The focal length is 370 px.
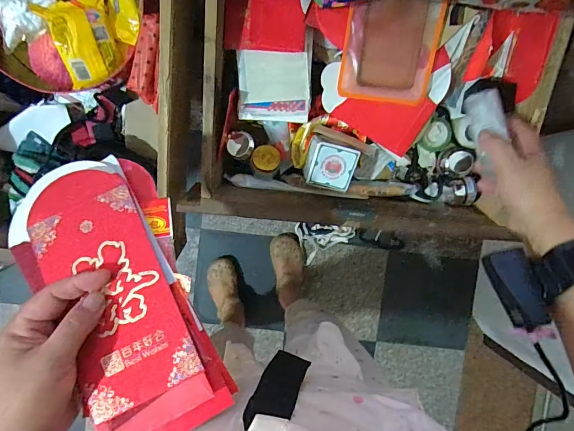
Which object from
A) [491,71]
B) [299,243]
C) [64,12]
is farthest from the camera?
[299,243]

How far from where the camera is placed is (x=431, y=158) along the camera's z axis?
54.0 cm

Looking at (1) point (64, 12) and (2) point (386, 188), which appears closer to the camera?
(1) point (64, 12)

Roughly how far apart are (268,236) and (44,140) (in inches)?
29.84

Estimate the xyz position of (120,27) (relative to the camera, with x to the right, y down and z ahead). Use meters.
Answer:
(-0.202, -0.228, 0.451)

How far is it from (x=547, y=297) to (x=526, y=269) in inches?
1.09

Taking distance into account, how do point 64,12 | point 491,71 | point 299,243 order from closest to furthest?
point 64,12
point 491,71
point 299,243

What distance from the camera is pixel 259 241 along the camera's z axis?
124.0cm

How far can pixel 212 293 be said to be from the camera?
3.736ft

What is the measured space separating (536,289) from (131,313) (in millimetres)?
347

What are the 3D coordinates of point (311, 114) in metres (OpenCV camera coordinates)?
(0.034, -0.139, 0.513)

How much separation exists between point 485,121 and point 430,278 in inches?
36.58

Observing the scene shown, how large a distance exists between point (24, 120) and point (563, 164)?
3.656 ft

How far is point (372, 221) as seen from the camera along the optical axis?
0.488 metres

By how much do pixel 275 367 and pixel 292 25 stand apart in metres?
0.380

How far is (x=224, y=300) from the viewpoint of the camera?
1119 mm

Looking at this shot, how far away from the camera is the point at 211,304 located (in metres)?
1.201

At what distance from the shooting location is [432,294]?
1.283 m

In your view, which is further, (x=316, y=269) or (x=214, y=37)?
(x=316, y=269)

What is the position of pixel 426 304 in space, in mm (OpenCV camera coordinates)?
(479, 304, 1282)

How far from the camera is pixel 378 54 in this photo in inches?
18.19

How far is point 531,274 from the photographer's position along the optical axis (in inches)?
13.29

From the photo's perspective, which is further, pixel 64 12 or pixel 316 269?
pixel 316 269
